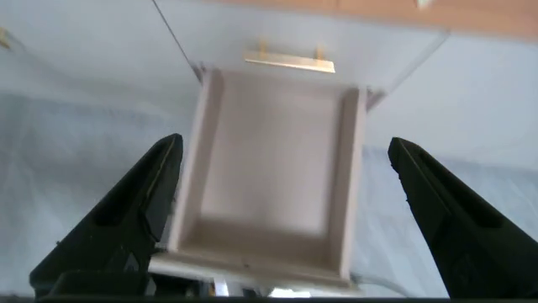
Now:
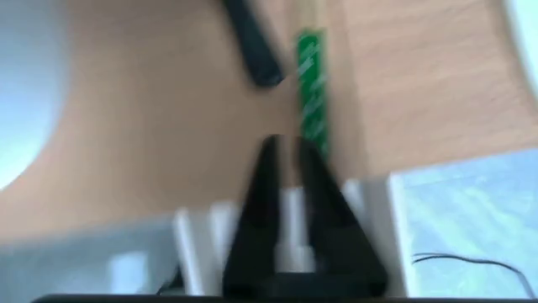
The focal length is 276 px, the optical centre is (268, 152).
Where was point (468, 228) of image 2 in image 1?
[415, 264]
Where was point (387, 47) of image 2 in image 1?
out of view
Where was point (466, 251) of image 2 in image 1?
[409, 285]
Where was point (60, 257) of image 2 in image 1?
[54, 169]
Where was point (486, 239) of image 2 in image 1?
[428, 279]
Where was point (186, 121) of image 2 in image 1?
out of view
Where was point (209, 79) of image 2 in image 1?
out of view
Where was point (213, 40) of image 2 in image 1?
out of view
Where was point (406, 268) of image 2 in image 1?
[349, 199]
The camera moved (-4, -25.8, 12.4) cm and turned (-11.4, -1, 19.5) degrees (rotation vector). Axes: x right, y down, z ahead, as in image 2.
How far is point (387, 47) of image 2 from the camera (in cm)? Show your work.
Match in image 1: out of view, so can't triangulate
Depth by eye ≈ 16.6 cm
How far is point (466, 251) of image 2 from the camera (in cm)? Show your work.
Match in image 1: (409, 285)
Lens distortion: small
Corrected for the turn = (409, 285) rotated by (11.4, 1, -19.5) degrees = (433, 173)
Parallax in y = 173 - 251 = -78 px
Pixels from centre = 173 - 152 = 21 px
Depth = (focal length × move down - pixels from centre × move ahead) / parallax = (276 × (-25.8) - 21 × 12.4) / (-78) = (-7120.8 - 260.4) / (-78) = -7381.2 / (-78) = 94.6 cm
